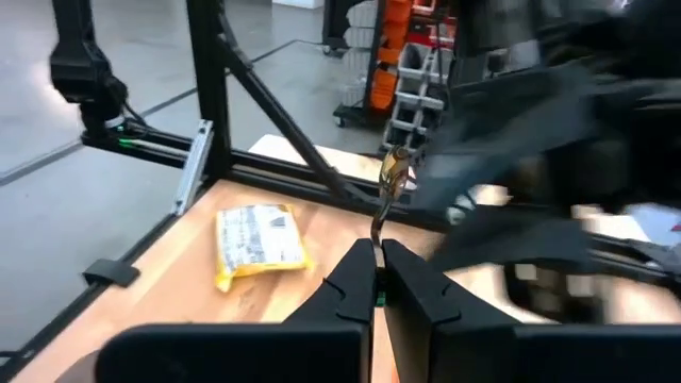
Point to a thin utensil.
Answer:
(382, 218)

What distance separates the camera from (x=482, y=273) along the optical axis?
0.489 m

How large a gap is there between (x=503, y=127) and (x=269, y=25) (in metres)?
5.263

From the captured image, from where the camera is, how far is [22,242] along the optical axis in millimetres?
1536

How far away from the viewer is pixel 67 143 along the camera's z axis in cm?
219.8

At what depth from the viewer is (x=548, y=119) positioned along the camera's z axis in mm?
135

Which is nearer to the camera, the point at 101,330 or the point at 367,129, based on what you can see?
the point at 101,330

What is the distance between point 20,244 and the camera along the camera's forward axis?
1.523 m

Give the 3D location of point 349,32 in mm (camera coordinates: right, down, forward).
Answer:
(54, -1164, 2469)

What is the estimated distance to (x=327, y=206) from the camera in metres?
0.572

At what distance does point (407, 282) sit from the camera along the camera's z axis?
0.245 ft

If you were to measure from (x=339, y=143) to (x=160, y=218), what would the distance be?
2.096 meters

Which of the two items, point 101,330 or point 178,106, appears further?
point 178,106

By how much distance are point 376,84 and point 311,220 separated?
2257 mm

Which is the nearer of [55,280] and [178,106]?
[55,280]

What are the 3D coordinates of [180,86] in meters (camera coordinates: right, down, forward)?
(-1.457, -0.966, 3.079)

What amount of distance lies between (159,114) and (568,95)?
2.946m

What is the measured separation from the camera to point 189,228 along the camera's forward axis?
0.498 metres
